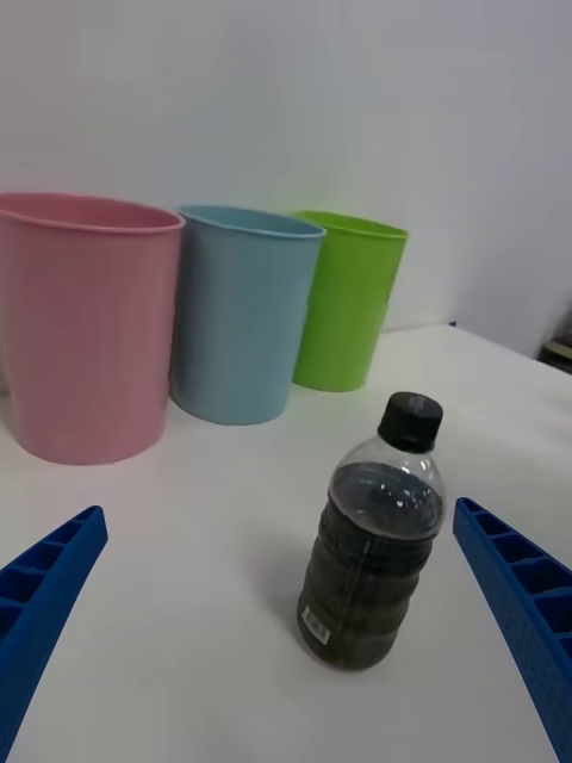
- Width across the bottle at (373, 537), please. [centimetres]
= 6.7
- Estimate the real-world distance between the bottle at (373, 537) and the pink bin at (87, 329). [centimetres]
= 28.1
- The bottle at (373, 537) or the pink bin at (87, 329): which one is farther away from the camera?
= pink bin
